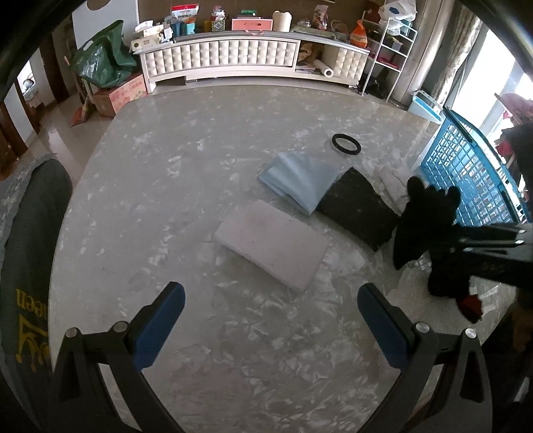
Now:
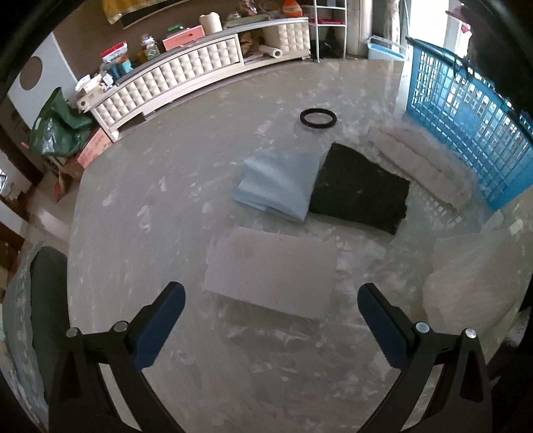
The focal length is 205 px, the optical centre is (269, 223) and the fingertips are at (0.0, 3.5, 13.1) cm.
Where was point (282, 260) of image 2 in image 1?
[284, 237]
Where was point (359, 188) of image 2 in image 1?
[359, 208]
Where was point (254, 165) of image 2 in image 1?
[285, 160]
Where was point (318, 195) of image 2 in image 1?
[327, 200]
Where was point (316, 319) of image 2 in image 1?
[298, 292]
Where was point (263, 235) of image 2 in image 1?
[276, 212]
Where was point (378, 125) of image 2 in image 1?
[392, 168]
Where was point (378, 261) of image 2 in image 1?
[356, 267]
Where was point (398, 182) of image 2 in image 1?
[392, 215]
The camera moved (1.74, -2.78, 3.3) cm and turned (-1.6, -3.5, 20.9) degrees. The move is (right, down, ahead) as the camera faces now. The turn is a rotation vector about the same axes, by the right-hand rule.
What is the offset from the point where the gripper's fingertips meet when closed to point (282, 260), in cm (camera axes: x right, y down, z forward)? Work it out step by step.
In image 1: (284, 237)
Lens distortion: small
Corrected for the turn = (284, 237) rotated by (1.6, 3.5, -20.9) degrees = (299, 223)
Disparity in y = 223 − 260 = -37 px
Pixels from centre = 223 − 223 = 0 px
Depth = (focal length × move down − pixels from centre × move ahead) ÷ disparity = (205 × (-2.78) − 0 × 3.3) ÷ (-37) = (-569.9 − 0) ÷ (-37) = -569.9 ÷ (-37) = 15.4 cm
Right of the camera = (x − centre x) × depth ÷ focal length = (282 − 269) × 15.4 ÷ 205 = 1.0 cm
Down from the camera = (y − centre y) × depth ÷ focal length = (260 − 223) × 15.4 ÷ 205 = 2.8 cm
From the fingertips = (right, down, depth) − fingertips = (1.0, 2.8, 15.4) − (0.0, 3.5, 13.1) = (1.0, -0.7, 2.3) cm
If I closed now, would that point be between the fingertips? no
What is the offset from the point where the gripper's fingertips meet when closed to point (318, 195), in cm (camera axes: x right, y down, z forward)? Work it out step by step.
In image 1: (327, 200)
Lens distortion: small
Corrected for the turn = (327, 200) rotated by (1.6, 3.5, -20.9) degrees = (327, 172)
Disparity in y = 172 − 195 = -23 px
Pixels from centre = 172 − 223 = -51 px
Depth = (focal length × move down − pixels from centre × move ahead) ÷ disparity = (205 × (-2.78) − (-51) × 3.3) ÷ (-23) = (-569.9 − (-168.3)) ÷ (-23) = -401.6 ÷ (-23) = 17.5 cm
Right of the camera ≈ 4.4 cm
Down from the camera ≈ -2.5 cm
From the fingertips = (right, down, depth) − fingertips = (4.4, -2.5, 17.5) − (0.0, 3.5, 13.1) = (4.4, -6.0, 4.4) cm
If I closed now, would that point be between the fingertips? no
